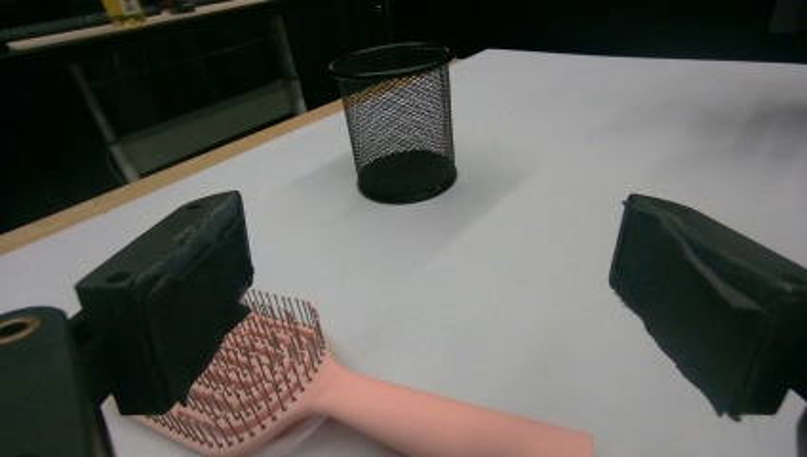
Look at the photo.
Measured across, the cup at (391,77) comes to 7 cm.
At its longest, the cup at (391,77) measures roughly 13 cm.
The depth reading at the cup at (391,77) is 26 cm.
